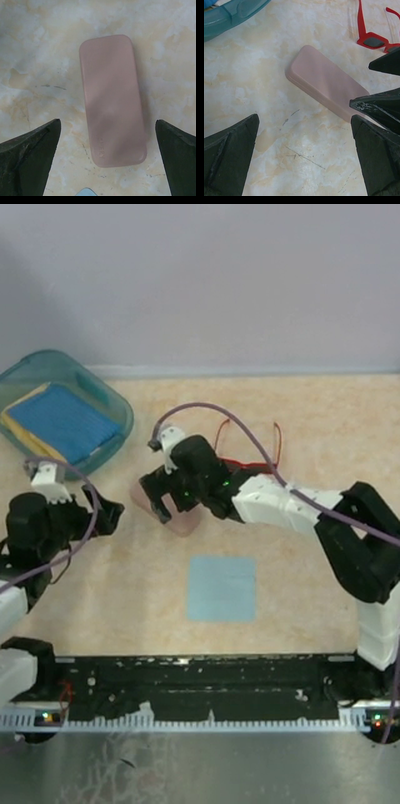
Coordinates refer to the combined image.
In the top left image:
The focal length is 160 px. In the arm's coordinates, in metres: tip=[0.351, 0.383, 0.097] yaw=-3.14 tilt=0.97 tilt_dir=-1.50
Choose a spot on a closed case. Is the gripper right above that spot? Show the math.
Closed case: at (111, 98)
Going straight down, the gripper lands at: (112, 119)
Error right in the picture ≈ -0.001 m
Error up in the picture ≈ 0.025 m
Picture right, in the arm's axes = (cos(yaw), sin(yaw)) = (cos(-3.14), sin(-3.14)) = (-1.000, -0.002)
Picture up, in the arm's axes = (-sin(yaw), cos(yaw)) = (0.002, -1.000)
Move = error right * picture right + error up * picture up = -0.001 * (-1.000, -0.002) + 0.025 * (0.002, -1.000) = (0.001, -0.025) m
Goal = tip + move = (0.351, 0.383) + (0.001, -0.025) = (0.352, 0.358) m
Length of the move = sqrt(0.001^2 + (-0.025)^2) = 0.025 m
Lined up (within 0.02 m)? 0.025 >= 0.02, so no
